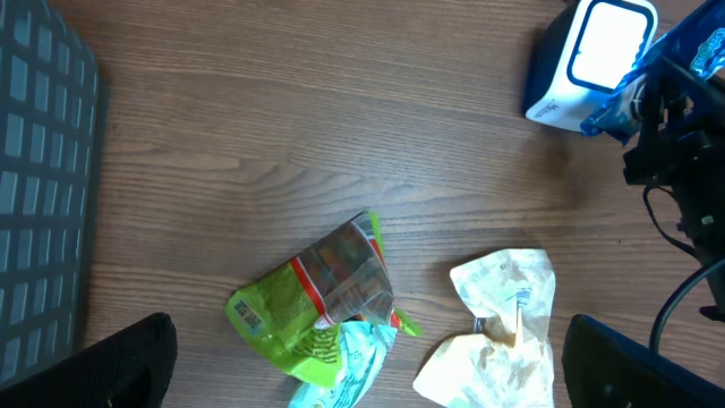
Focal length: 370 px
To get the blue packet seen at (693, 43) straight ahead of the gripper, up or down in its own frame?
Up
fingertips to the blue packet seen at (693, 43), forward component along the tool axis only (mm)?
247 mm
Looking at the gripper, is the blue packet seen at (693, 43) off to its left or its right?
Right
